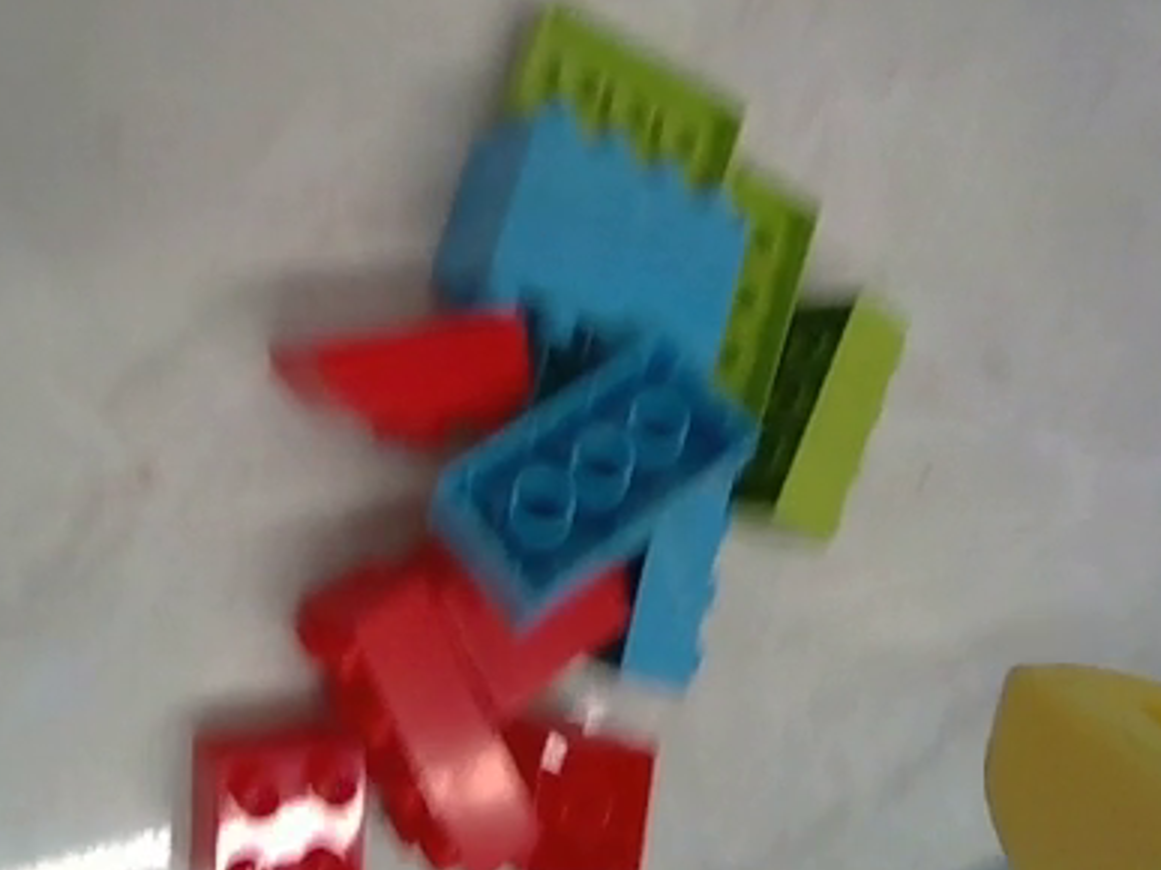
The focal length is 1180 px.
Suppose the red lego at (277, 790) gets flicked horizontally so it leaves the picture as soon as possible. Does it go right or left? left
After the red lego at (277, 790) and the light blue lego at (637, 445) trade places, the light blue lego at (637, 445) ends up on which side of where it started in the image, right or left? left
